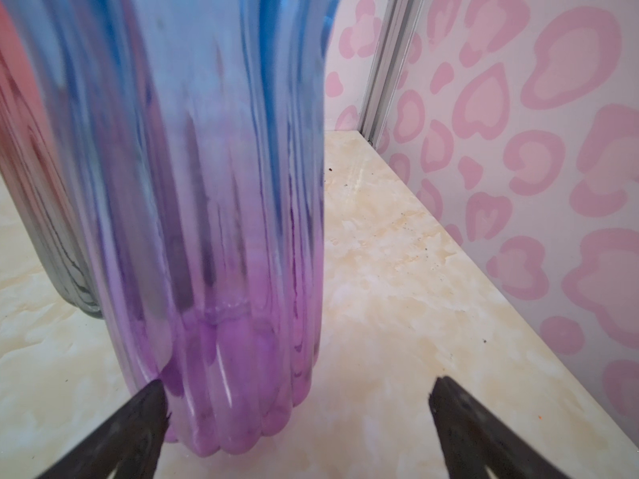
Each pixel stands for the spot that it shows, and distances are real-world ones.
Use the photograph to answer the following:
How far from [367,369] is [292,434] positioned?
0.209 feet

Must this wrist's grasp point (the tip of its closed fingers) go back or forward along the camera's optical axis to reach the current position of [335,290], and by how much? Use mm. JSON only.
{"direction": "forward", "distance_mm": 136}

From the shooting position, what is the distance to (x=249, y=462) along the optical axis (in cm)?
14.2

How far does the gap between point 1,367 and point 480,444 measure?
0.807ft

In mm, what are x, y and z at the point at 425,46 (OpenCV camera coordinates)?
(144, -247, 381)

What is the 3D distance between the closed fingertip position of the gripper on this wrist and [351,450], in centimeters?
9.2

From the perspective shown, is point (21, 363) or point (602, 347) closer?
point (21, 363)

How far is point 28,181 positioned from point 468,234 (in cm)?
40.7

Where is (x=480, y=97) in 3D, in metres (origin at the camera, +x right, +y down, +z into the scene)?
(0.182, -0.152, 0.324)

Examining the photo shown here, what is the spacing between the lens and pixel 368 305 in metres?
0.23

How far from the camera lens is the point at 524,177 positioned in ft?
0.96

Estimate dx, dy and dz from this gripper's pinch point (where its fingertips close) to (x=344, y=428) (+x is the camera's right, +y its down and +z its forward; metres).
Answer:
(0.023, 0.055, 0.068)

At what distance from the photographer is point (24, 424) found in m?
0.13

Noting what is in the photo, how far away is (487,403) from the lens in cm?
18.9

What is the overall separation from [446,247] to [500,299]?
0.07 metres

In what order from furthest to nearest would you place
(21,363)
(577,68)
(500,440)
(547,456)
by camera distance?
(577,68), (547,456), (21,363), (500,440)

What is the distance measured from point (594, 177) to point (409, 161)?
0.22m

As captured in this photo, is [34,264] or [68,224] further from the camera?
[34,264]

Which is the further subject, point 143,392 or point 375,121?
point 375,121

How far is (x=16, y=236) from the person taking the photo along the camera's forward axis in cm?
20.7

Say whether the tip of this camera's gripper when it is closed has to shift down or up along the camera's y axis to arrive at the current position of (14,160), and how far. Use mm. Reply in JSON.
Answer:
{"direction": "up", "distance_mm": 84}

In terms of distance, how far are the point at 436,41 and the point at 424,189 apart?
0.18 meters

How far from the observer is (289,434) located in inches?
6.07

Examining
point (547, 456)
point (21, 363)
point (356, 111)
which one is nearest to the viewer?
point (21, 363)

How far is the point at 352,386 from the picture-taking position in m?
0.18

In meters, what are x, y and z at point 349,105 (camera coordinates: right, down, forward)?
(0.049, -0.214, 0.464)

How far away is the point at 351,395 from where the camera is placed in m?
0.18
